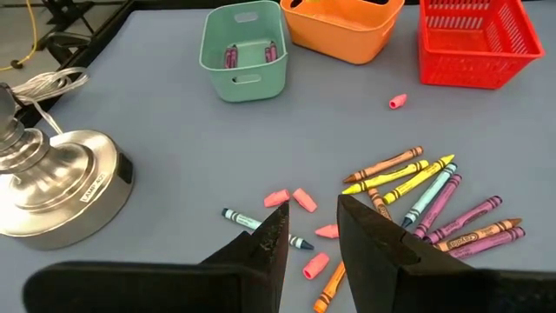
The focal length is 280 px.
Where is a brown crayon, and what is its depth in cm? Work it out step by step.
Location: (406, 156)
Edges: (344, 182), (422, 148)
Size in pixels = √((422 − 344)² + (182 − 148)²) = 85 px
Actual size ≈ 9.0 cm
Distance = focal length × actual size / size in pixels = 280 × 9.0 / 85 = 29.6 cm
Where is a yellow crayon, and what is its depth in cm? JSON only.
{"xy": [426, 174], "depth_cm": 27.1}
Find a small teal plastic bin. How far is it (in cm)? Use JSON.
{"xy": [244, 24], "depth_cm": 42.4}
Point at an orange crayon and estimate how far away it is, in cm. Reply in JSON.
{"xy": [331, 289], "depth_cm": 22.0}
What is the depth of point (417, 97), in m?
0.34
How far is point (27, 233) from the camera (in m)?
0.25
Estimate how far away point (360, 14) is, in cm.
41.9
